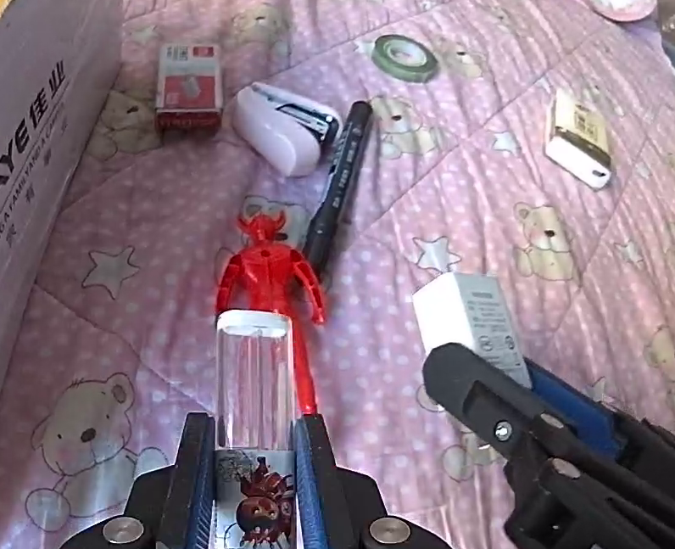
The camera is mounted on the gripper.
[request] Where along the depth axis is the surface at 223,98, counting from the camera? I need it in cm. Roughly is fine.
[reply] 30 centimetres
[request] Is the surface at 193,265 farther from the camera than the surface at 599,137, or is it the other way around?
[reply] the surface at 599,137
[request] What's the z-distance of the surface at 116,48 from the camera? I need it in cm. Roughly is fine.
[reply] 27 centimetres
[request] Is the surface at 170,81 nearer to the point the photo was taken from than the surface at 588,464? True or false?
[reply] false
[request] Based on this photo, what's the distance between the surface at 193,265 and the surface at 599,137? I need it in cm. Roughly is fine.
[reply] 33 centimetres
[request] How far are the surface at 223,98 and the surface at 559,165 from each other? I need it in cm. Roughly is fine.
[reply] 25 centimetres
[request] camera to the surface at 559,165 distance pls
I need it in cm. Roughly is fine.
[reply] 37 centimetres
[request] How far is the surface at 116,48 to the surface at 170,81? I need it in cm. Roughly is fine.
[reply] 4 centimetres
